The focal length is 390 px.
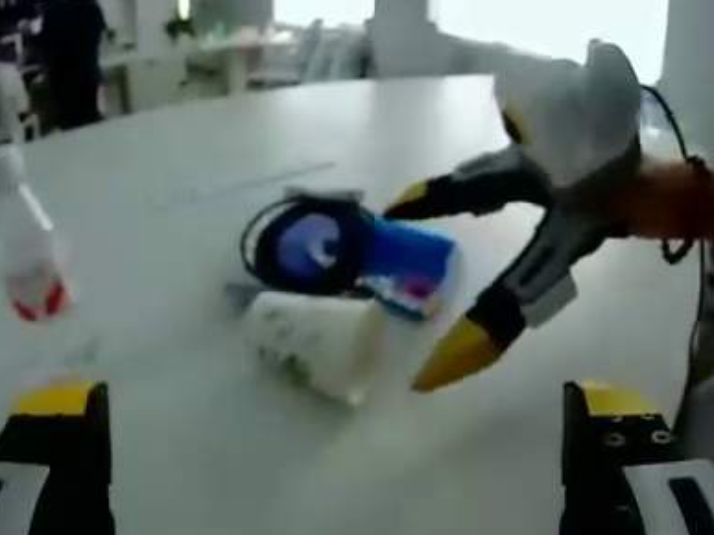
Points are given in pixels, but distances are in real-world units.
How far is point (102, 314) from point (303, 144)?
0.484m

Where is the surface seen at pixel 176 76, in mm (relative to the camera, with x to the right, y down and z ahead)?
(-1449, -1510, 2634)

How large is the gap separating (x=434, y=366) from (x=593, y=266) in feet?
1.066

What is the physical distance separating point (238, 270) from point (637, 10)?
2399mm

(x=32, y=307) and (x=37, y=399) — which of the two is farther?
(x=32, y=307)

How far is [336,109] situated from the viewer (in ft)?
2.977

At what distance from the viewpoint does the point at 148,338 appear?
0.283 meters

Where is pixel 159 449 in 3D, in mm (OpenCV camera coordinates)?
(-122, 120, 208)

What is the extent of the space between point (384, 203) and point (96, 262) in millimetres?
355

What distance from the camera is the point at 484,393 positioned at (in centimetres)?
26.7

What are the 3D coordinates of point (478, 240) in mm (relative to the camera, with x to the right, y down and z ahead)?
(141, -29, 438)

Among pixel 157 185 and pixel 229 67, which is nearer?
pixel 157 185

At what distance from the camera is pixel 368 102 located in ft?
3.266

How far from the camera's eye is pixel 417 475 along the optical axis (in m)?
0.214

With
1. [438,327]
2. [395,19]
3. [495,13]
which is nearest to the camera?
[438,327]

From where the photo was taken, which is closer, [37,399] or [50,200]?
[37,399]

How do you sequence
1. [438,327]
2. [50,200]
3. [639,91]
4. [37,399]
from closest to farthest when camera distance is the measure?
[37,399] → [639,91] → [438,327] → [50,200]

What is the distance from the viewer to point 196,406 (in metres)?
0.240

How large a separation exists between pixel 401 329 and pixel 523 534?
0.189 m

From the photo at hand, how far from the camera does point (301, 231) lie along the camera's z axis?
0.373 m

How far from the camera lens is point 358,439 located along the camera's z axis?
234 mm

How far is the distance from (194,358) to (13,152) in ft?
0.639

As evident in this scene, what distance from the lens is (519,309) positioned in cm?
18.8
